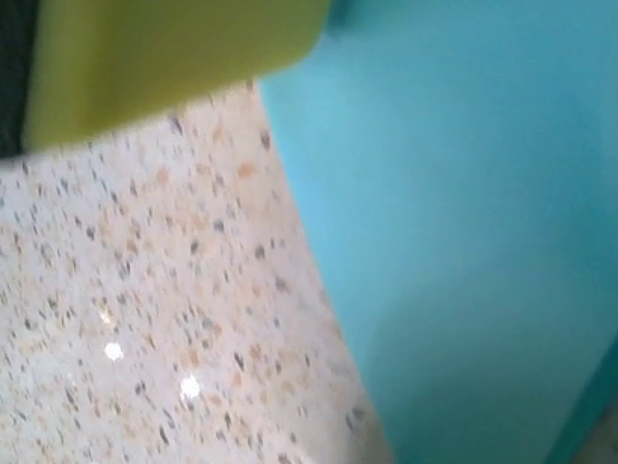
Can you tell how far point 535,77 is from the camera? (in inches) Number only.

2.6

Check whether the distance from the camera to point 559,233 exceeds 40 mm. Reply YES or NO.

YES

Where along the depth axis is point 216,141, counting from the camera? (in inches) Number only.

4.0

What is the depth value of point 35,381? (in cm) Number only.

16.6

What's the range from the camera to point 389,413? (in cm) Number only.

8.8

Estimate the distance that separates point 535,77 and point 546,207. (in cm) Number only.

1.4

